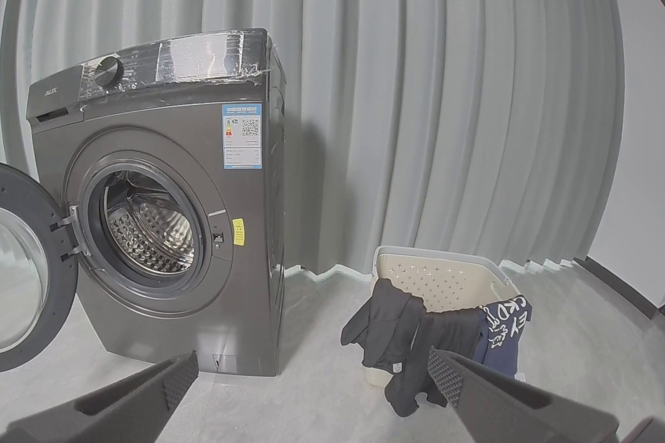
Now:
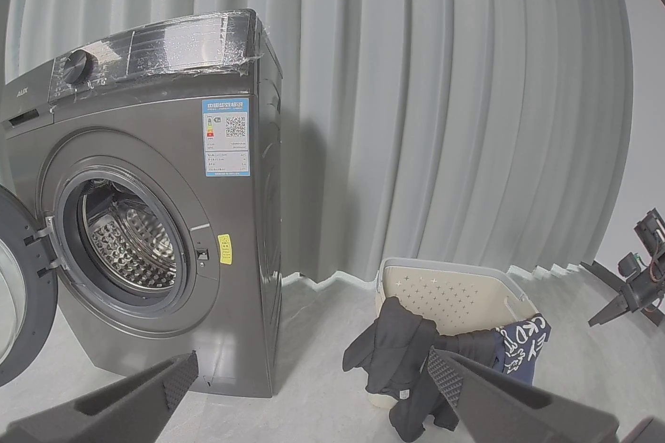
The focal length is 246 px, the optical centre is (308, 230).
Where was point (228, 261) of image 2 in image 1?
[240, 242]
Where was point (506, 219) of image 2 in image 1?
[497, 215]
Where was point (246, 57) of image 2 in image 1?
[260, 69]
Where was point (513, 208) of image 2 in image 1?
[504, 204]
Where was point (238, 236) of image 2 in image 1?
[250, 220]
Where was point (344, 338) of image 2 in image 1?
[342, 322]
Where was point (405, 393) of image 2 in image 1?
[398, 366]
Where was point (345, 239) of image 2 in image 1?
[344, 233]
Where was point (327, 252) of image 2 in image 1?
[327, 245]
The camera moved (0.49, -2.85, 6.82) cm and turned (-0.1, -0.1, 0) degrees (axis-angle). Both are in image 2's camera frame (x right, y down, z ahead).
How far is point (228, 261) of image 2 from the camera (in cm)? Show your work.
In image 1: (240, 242)
Lens distortion: small
Without the rotation = (240, 242) rotated by (0.1, 0.1, 0) degrees = (240, 242)
Parallax in y = 242 - 261 = -19 px
Pixels from centre = 242 - 230 = 12 px
Depth = (focal length · move down - pixels from centre · move ahead) / parallax = (246 · (-2.85) - 12 · 6.82) / (-19) = (-701.1 - 81.84) / (-19) = -782.94 / (-19) = 41.2 cm
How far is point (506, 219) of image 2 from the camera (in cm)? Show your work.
In image 1: (497, 215)
Lens distortion: too large to triangulate
Depth ≈ 106.6 cm
